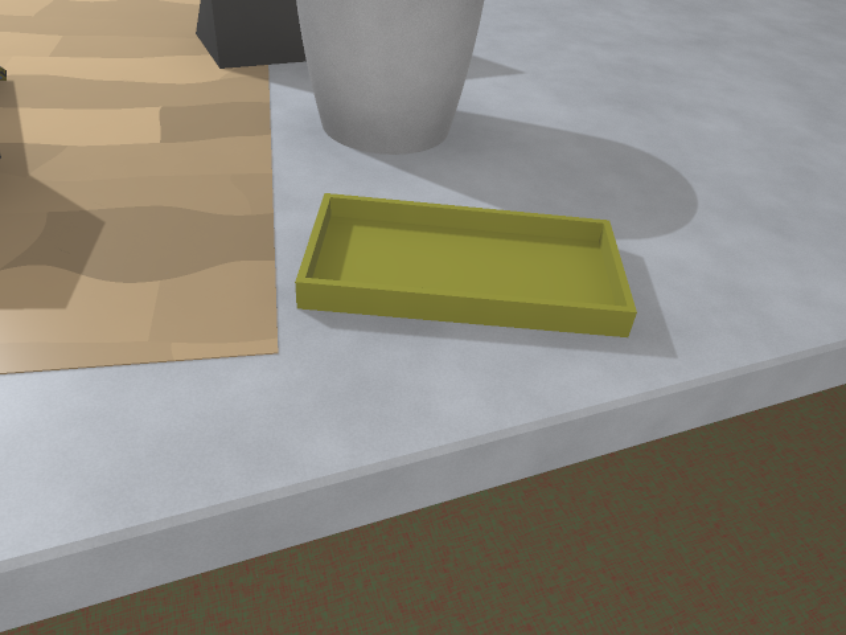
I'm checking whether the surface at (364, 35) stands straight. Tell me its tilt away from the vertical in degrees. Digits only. 5
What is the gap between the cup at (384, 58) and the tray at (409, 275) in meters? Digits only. 0.061
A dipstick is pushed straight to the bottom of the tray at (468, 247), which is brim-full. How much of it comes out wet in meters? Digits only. 0.009
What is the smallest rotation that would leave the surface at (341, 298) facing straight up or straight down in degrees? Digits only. 90
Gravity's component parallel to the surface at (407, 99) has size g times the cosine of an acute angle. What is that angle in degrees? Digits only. 10
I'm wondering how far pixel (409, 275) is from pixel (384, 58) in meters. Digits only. 0.109
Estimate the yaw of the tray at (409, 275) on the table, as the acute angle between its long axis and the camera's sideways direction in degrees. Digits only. 3
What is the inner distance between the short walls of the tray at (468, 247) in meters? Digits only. 0.116
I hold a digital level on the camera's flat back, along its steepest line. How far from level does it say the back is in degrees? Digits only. 50
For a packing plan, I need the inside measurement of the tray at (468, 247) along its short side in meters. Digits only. 0.056
